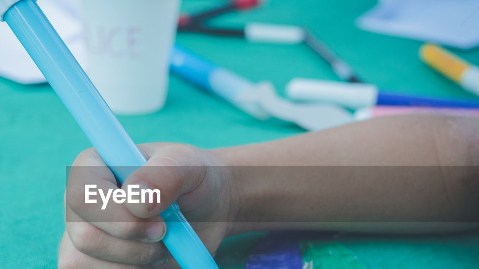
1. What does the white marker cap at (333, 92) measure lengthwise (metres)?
0.045 meters
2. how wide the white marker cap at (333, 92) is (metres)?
0.010 meters
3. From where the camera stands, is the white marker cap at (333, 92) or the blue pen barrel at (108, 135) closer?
The blue pen barrel
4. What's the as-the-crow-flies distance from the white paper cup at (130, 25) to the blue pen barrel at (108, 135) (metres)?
0.128 meters
